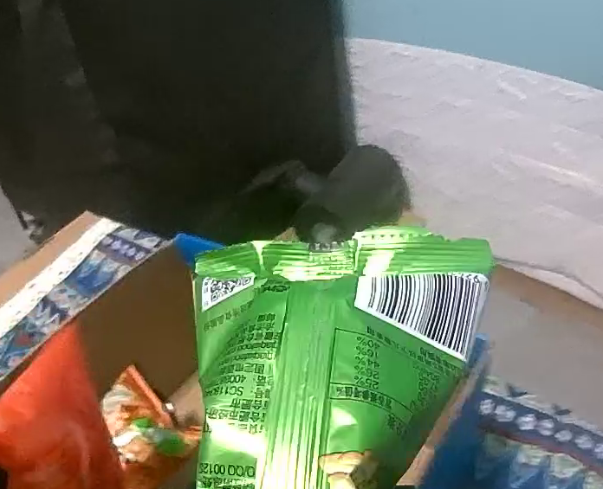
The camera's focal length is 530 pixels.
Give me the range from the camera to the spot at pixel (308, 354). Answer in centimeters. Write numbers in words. ten centimetres
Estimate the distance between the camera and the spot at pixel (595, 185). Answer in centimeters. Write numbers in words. seventy-four centimetres
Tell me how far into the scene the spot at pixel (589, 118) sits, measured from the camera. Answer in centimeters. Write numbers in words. seventy centimetres
